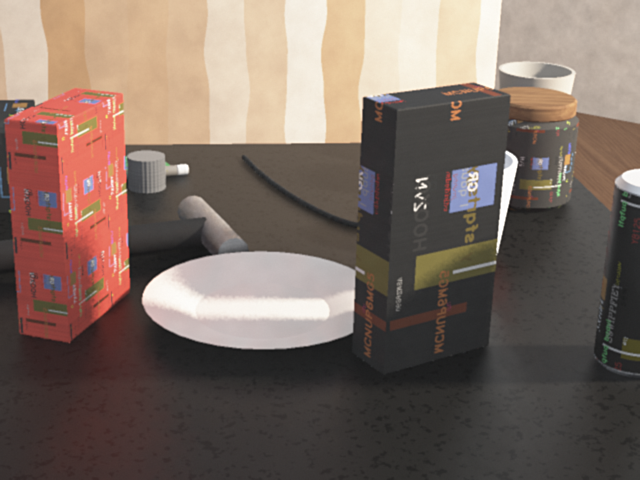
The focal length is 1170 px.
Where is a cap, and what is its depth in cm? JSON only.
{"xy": [146, 171], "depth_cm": 111.2}
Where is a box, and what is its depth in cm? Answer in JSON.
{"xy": [68, 211], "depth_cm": 79.0}
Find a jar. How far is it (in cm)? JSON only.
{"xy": [541, 147], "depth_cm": 107.1}
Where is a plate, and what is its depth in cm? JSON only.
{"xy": [255, 300], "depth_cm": 88.4}
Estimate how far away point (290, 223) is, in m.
1.053
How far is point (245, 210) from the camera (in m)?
1.082
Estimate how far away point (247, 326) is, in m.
0.841
